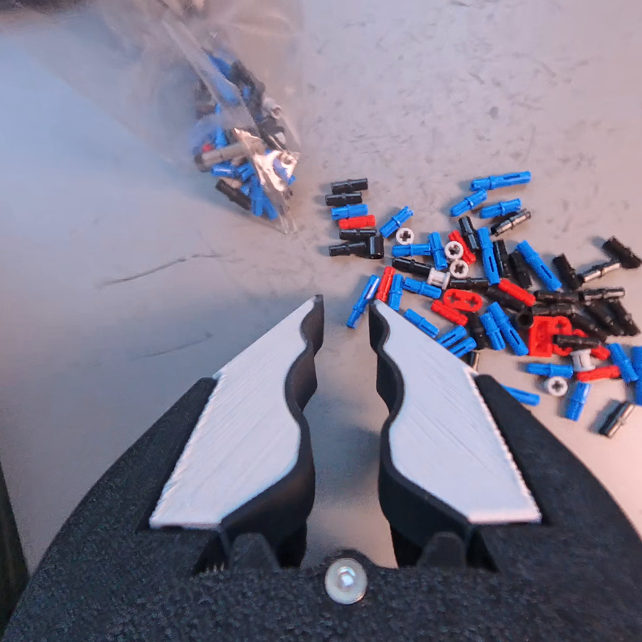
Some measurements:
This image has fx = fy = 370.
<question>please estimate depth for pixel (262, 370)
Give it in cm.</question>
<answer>about 9.8 centimetres</answer>
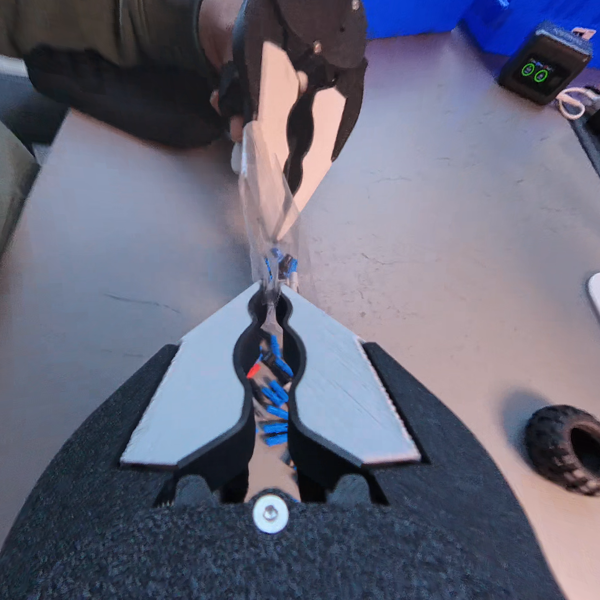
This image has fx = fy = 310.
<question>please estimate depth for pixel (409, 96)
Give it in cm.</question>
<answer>about 39.3 centimetres</answer>
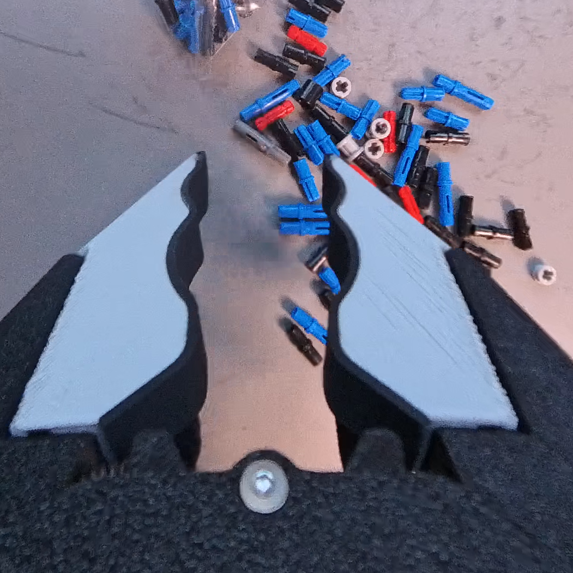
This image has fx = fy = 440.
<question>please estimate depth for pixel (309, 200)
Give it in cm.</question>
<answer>about 16.0 centimetres</answer>
